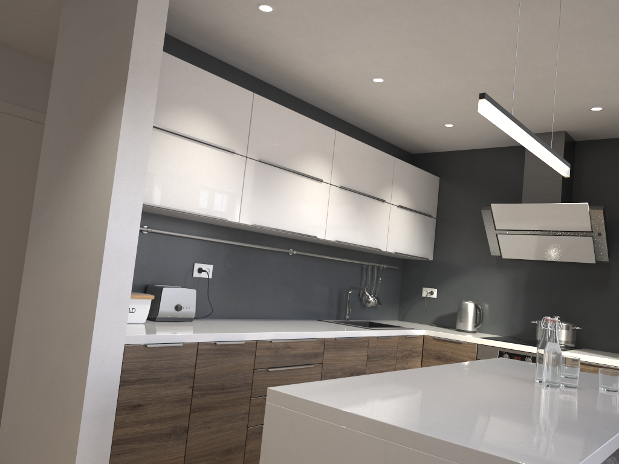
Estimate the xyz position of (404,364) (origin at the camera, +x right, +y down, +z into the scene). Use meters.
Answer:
(0.73, 1.02, 4.13)

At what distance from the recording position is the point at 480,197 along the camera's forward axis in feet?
15.8

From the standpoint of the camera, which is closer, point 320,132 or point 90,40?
point 90,40

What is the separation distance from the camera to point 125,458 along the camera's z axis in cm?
232

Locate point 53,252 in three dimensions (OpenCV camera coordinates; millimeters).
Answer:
(-1197, 95, 2506)

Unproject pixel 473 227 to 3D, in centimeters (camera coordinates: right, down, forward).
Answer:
(147, -4, 483)

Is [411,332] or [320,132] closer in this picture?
[320,132]

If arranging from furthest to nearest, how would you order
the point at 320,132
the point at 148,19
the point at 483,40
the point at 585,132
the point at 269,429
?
the point at 585,132 → the point at 320,132 → the point at 483,40 → the point at 148,19 → the point at 269,429

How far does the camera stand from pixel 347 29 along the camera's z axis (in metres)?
2.84

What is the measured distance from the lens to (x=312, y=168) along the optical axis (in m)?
3.67

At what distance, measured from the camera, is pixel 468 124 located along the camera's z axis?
4229 mm

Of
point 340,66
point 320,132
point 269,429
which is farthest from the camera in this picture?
point 320,132

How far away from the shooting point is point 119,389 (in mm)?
2288

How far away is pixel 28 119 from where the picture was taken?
369cm

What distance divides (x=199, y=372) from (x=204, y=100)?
1447 millimetres

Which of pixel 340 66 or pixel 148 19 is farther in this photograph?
pixel 340 66

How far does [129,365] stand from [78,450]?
1.23ft

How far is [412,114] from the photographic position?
4121 millimetres

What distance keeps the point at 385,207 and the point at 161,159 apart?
7.05 feet

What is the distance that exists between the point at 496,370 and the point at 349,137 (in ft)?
7.01

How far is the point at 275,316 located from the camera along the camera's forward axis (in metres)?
3.89

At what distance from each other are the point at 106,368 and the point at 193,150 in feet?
4.03

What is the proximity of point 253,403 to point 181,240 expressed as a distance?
105 centimetres
